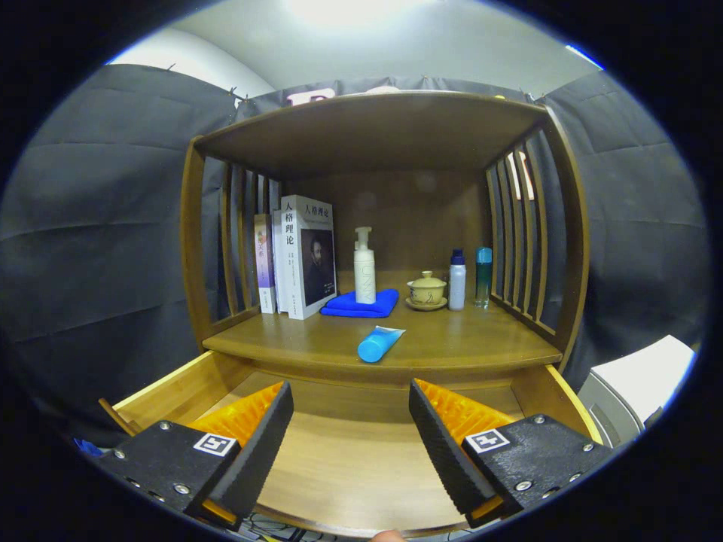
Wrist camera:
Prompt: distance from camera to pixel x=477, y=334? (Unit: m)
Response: 0.340 metres.

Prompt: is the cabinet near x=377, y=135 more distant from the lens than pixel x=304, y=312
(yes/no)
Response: No.

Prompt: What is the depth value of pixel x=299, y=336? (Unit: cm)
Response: 36.8 centimetres.

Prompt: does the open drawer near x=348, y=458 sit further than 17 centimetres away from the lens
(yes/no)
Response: Yes.

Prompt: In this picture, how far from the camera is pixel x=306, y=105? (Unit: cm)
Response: 24.9 centimetres.

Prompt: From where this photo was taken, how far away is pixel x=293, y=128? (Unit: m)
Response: 0.306 metres.

